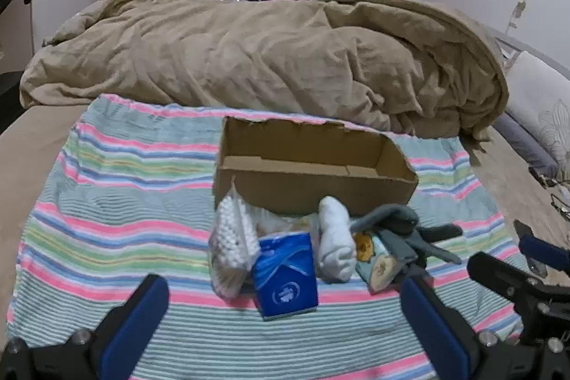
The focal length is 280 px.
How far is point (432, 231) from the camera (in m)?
0.280
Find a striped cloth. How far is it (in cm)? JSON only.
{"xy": [117, 197], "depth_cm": 30.7}
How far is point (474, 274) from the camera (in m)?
0.136
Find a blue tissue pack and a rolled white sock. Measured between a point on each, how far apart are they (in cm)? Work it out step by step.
Blue tissue pack: at (285, 275), depth ≈ 24.5 cm
Rolled white sock: at (335, 243), depth ≈ 26.7 cm
Offset in the image plane ≈ 5.5 cm
Depth offset = 26.7 - 24.5 = 2.2 cm
Total distance = √(offset in the image plane² + depth offset²) = √(5.5² + 2.2²) = 5.9 cm
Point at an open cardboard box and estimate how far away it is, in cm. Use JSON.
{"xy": [312, 179], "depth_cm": 30.8}
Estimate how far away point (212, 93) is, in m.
0.508
